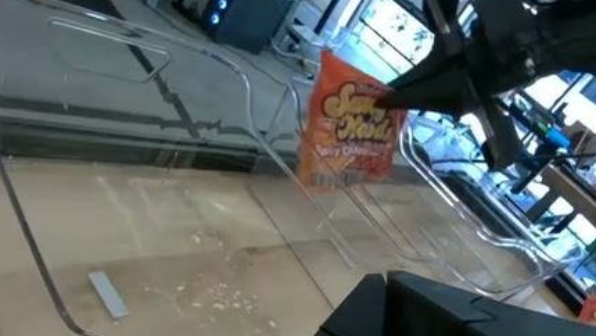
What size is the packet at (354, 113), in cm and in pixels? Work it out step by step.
Physical span ≈ 10.7 cm
Edge pixels: (336, 187), (365, 74)
Apparent span = sqrt((365 - 336)^2 + (187 - 74)^2) = 117 px
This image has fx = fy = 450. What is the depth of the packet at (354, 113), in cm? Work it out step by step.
Depth = focal length * physical span / apparent span = 450 * 10.7 / 117 = 41.2 cm
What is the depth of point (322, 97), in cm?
37.3
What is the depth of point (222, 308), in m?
0.293
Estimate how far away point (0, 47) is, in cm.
27.7
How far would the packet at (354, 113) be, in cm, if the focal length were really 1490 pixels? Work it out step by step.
Depth = focal length * physical span / apparent span = 1490 * 10.7 / 117 = 136.3 cm
